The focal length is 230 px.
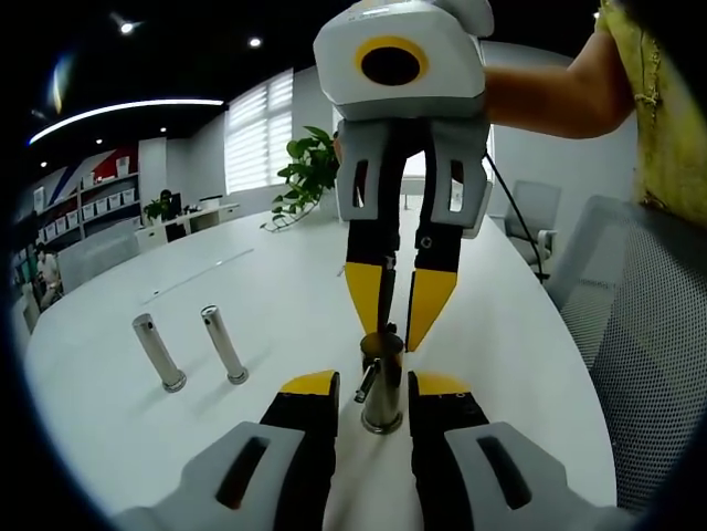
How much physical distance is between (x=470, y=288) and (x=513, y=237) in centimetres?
168.8

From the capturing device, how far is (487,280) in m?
0.30

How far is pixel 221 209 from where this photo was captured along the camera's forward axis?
8.410ft

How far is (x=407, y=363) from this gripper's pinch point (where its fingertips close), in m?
0.06

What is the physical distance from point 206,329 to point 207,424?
13.1 cm

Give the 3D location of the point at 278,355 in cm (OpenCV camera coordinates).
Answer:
(-7.8, 7.3, 17.9)

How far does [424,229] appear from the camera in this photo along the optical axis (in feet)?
0.36

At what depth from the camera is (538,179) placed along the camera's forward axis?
1695 mm

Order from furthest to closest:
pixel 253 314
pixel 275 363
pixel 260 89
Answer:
pixel 260 89
pixel 253 314
pixel 275 363

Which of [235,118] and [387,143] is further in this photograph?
[235,118]

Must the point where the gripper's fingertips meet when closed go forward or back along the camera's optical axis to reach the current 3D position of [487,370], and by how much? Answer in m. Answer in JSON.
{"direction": "forward", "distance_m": 0.037}

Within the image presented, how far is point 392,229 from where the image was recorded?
0.12m

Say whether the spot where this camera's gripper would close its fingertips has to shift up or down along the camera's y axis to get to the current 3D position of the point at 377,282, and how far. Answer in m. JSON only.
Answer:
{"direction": "up", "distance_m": 0.052}

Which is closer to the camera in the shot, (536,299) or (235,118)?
(536,299)

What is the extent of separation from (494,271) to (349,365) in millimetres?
272

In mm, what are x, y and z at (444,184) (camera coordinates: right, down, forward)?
(36, -42, 105)

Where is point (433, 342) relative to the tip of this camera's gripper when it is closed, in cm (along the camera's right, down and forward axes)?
(5.2, 0.5, 7.7)

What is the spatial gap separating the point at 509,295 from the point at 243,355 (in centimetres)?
30.3

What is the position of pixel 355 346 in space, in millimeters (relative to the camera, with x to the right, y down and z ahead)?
(-13, 66, 192)

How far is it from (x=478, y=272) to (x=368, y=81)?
31.2 centimetres

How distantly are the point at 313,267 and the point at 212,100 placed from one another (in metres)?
4.31

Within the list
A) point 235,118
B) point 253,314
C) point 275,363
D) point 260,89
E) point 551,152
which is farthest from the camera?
point 235,118

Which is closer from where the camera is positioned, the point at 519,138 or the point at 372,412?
the point at 372,412

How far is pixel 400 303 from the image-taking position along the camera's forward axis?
0.26m

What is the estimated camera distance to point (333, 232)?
1.977ft

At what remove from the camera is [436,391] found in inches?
3.30

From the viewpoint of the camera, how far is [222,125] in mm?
3034
